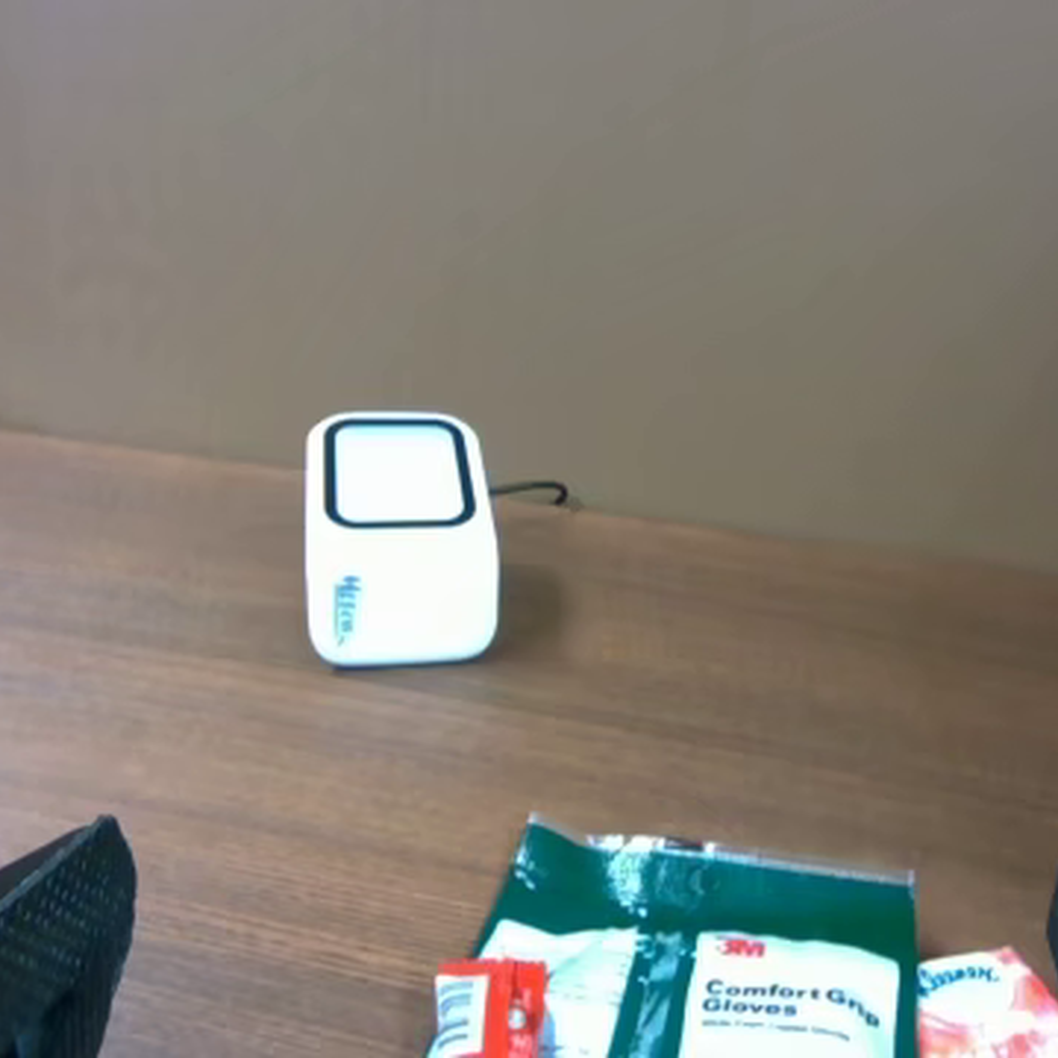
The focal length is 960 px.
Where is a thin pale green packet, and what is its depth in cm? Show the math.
Location: (724, 953)
Endpoints: (480, 938), (915, 938)
Size in the image = 915 − 480 = 435 px
Real size ≈ 14.0 cm
Depth = focal length × real size ÷ size in the image = 960 × 14.0 ÷ 435 = 30.9 cm
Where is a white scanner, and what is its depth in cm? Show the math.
Location: (404, 533)
Endpoints: (307, 539), (495, 539)
Size in the image = 495 − 307 = 188 px
Real size ≈ 8.7 cm
Depth = focal length × real size ÷ size in the image = 960 × 8.7 ÷ 188 = 44.4 cm
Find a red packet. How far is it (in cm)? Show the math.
Location: (489, 988)
Endpoints: (436, 1008), (542, 1008)
Size in the image = 542 − 436 = 106 px
Real size ≈ 3.0 cm
Depth = focal length × real size ÷ size in the image = 960 × 3.0 ÷ 106 = 27.2 cm
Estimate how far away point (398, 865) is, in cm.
34.3
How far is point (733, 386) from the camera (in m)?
0.606
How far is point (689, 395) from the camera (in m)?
0.612
